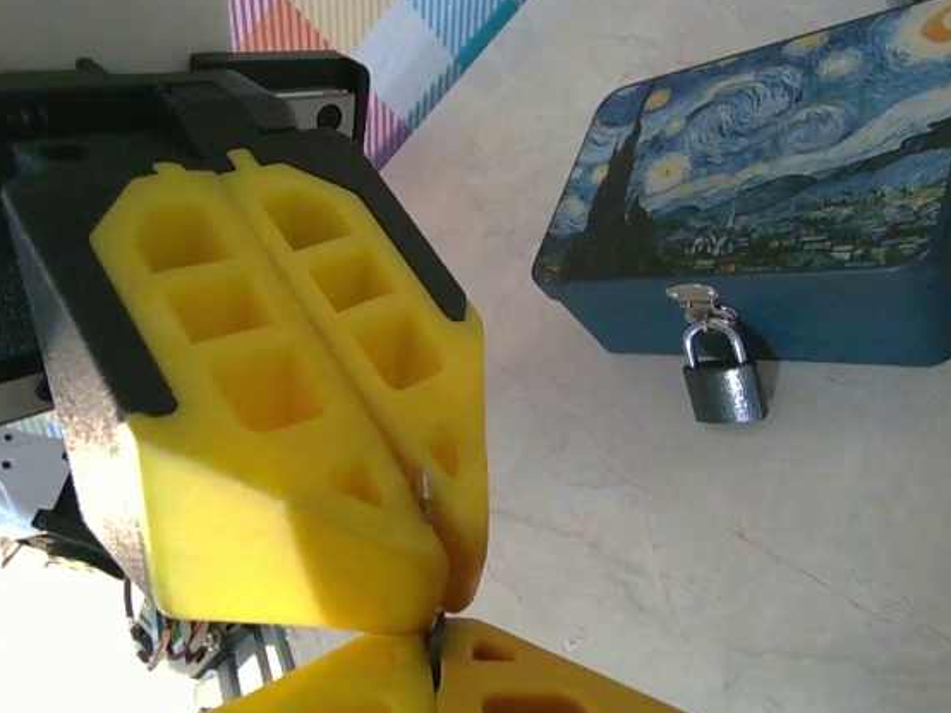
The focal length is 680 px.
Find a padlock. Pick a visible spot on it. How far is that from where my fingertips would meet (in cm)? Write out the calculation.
Where the fingertips would meet: pixel (435, 660), depth ≈ 9.3 cm
Padlock: pixel (725, 387), depth ≈ 30.4 cm
Ahead = object depth − fingertip depth = 30.4 − 9.3 = 21.1 cm
Right of the fingertips ≈ 13.4 cm
Down from the fingertips ≈ -4.3 cm
Straight-line distance = √(ahead² + right² + down²) = √(21.1² + 13.4² + (-4.3)²) = 25.4 cm
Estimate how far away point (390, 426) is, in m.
0.080
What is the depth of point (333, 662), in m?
0.078
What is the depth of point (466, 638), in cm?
8.4
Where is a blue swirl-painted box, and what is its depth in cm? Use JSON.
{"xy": [797, 176], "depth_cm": 26.7}
